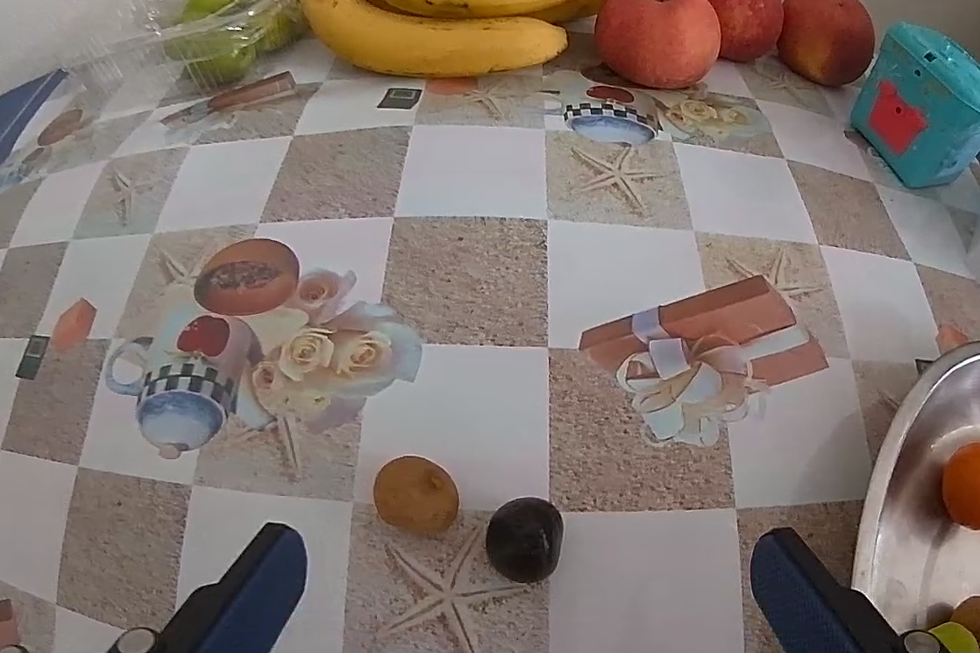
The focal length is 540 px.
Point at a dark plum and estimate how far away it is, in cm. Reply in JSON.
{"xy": [526, 538], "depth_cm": 15.3}
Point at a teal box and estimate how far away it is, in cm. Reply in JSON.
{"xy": [927, 104], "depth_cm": 22.0}
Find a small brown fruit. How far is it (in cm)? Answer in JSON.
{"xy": [416, 494], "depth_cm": 15.8}
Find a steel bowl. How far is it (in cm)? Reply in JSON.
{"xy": [919, 437], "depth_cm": 18.0}
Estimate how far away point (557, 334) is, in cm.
20.8
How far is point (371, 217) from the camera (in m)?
0.23
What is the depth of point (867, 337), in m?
0.21
